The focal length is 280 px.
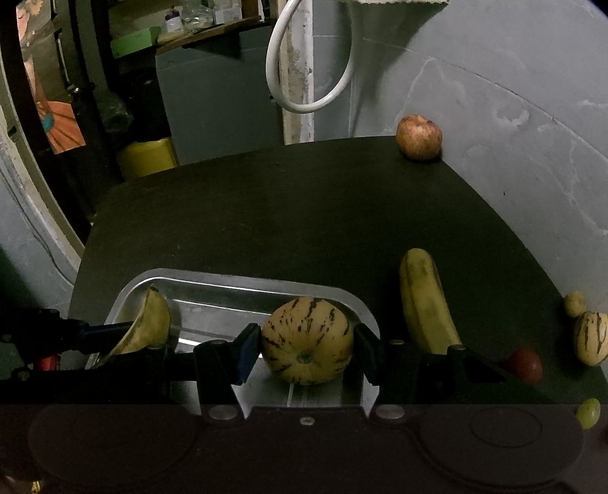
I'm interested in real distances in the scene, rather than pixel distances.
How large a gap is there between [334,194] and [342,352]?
20.5cm

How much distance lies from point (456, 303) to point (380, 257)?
0.251 ft

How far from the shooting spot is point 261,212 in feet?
0.917

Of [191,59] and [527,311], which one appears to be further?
[191,59]

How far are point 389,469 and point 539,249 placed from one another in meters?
0.310

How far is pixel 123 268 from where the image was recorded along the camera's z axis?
0.234m

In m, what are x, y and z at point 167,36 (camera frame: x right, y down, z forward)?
(-0.830, -1.334, 1.124)

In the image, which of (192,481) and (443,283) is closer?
(192,481)

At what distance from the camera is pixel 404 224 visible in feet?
0.880

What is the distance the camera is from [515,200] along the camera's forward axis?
0.253 meters

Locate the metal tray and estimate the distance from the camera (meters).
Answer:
[212, 283], 0.206 meters

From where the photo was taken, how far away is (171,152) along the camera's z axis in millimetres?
1333

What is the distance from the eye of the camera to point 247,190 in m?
0.303

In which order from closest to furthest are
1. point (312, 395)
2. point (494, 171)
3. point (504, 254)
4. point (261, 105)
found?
point (312, 395) → point (504, 254) → point (494, 171) → point (261, 105)

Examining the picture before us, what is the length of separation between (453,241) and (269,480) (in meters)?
0.269

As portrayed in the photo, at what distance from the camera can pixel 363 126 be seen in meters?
0.569

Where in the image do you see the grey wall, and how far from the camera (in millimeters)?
(512, 125), 223 millimeters

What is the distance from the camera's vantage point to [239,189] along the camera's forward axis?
30.6 cm

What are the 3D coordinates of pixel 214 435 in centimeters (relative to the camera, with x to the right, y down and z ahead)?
(-1.8, 3.4, 4.6)
